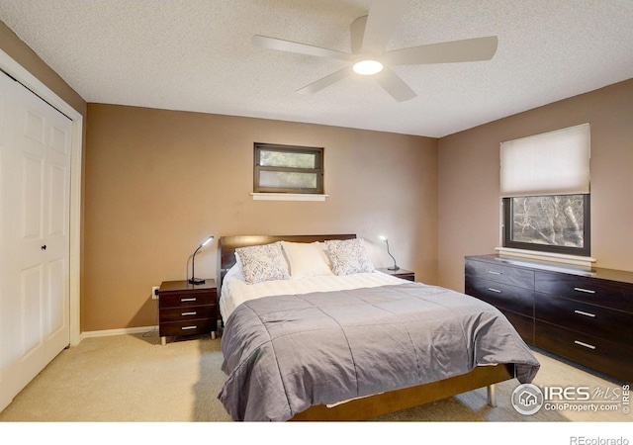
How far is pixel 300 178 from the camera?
3.98m

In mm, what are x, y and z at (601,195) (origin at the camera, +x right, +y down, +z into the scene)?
(2559, -244, 2824)

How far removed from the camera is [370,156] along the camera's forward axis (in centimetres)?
428

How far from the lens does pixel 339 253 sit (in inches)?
136

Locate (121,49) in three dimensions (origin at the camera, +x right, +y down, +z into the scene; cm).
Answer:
(-138, -122, 222)

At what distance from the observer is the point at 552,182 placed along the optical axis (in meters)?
3.20

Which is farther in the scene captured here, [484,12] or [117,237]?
[117,237]

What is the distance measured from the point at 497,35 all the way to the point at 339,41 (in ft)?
3.33

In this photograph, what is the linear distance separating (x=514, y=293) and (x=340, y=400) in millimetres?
2321

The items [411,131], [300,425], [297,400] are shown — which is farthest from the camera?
[411,131]

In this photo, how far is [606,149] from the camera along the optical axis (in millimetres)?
2781

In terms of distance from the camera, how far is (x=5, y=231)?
201 cm

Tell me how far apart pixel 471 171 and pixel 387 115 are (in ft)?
4.69

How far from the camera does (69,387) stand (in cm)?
229

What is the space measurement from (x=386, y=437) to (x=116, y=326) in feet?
11.4

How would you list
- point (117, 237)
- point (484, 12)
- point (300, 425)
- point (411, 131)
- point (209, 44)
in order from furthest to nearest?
point (411, 131), point (117, 237), point (209, 44), point (484, 12), point (300, 425)

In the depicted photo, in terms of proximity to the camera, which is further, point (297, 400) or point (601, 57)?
point (601, 57)

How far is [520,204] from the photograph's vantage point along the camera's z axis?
3.64 metres

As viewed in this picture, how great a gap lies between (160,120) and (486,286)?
3.92 metres

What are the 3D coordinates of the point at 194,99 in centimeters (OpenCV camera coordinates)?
(-121, -122, 313)

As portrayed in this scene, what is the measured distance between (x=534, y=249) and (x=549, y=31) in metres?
2.30

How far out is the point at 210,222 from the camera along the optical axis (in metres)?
3.57

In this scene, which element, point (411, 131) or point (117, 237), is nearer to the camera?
point (117, 237)
